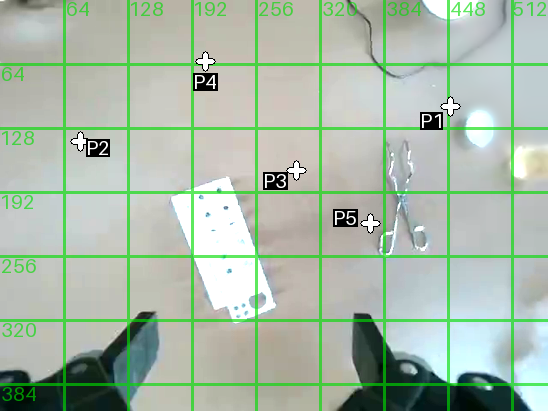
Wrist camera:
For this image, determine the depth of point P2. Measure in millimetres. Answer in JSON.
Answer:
{"estimate_mm": 551}
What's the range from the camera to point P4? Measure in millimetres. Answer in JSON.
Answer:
{"estimate_mm": 583}
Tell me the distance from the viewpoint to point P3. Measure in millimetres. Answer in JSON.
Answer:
{"estimate_mm": 629}
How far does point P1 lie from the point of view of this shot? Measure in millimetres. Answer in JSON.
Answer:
{"estimate_mm": 685}
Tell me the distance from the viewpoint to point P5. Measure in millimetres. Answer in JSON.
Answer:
{"estimate_mm": 665}
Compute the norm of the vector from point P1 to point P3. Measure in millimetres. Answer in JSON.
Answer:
{"estimate_mm": 358}
